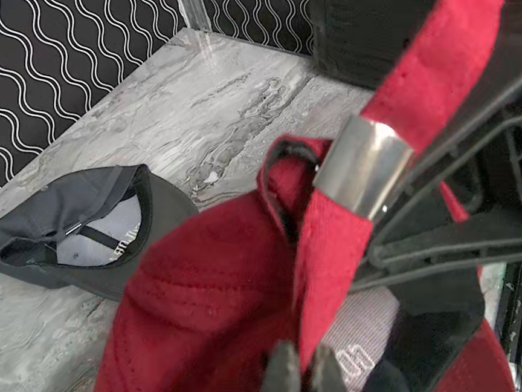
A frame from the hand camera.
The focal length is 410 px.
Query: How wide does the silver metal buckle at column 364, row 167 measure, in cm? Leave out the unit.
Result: 1.7
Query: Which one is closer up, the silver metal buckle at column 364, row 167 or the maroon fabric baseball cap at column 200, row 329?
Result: silver metal buckle
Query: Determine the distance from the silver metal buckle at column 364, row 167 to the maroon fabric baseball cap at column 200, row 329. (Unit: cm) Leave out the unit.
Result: 7.7
